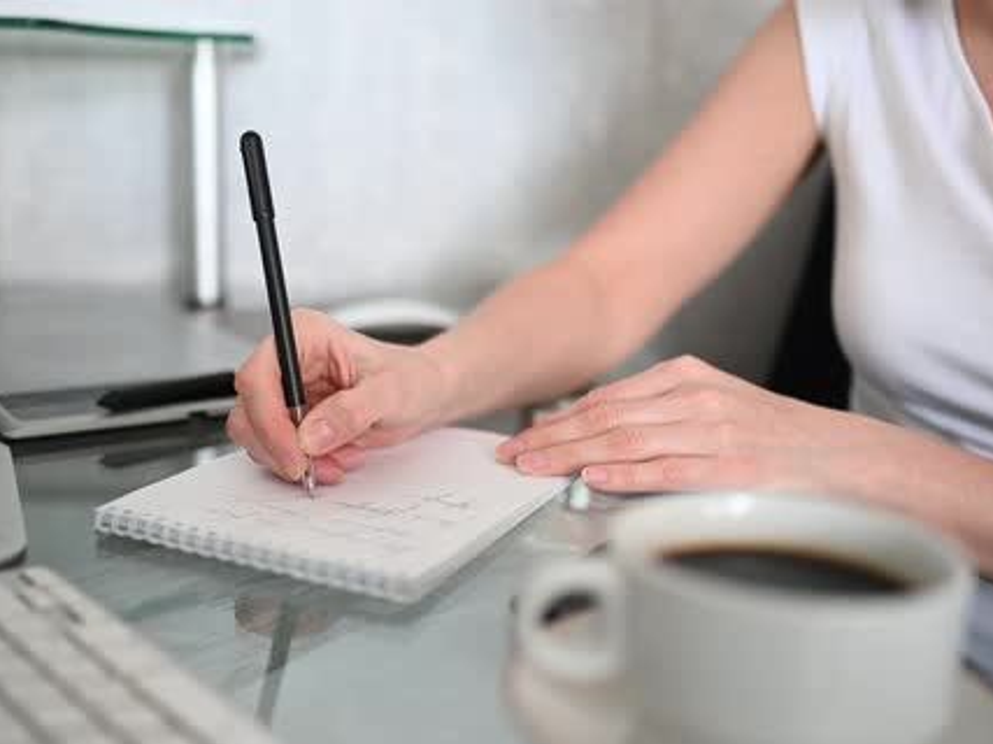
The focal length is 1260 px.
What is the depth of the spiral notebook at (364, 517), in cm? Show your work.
Edges: (94, 529), (560, 478)
Real size ≈ 24.9 cm
Size in pixels = √((560 − 94)² + (529 − 478)²) = 469 px
Depth = focal length × real size ÷ size in pixels = 1260 × 24.9 ÷ 469 = 66.9 cm
